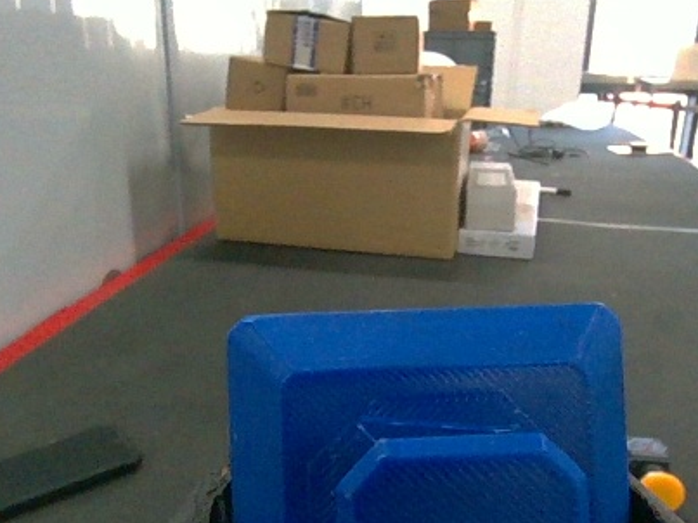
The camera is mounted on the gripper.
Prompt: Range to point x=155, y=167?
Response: around 1.34 meters

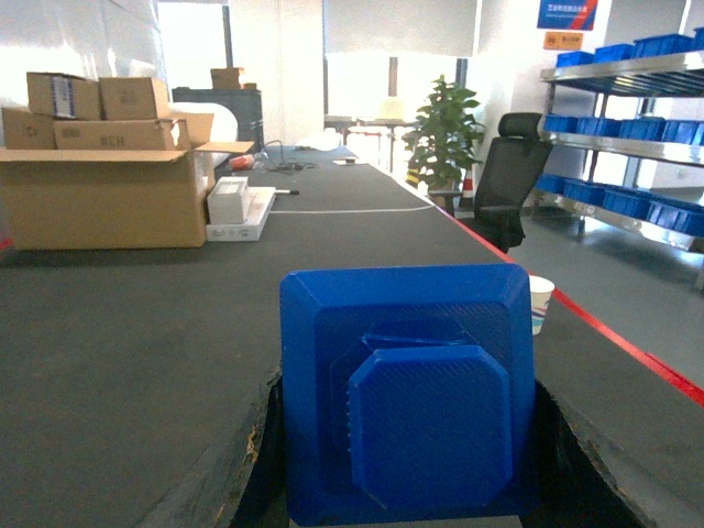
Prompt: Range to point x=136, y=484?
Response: around 0.46 meters

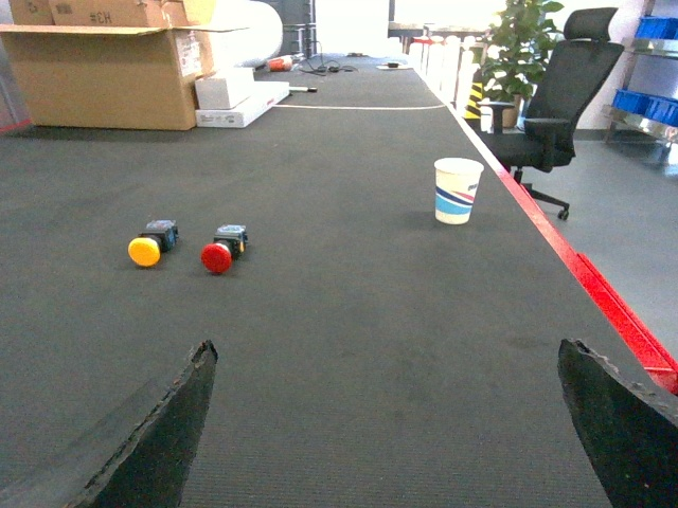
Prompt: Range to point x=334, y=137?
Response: around 1.13 meters

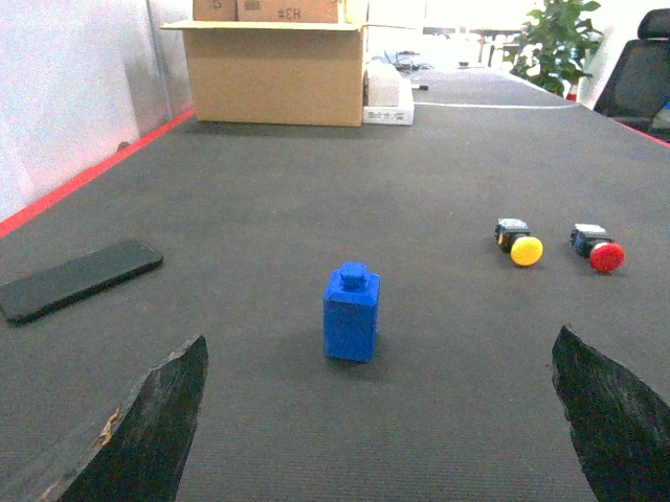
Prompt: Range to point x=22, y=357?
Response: around 0.40 meters

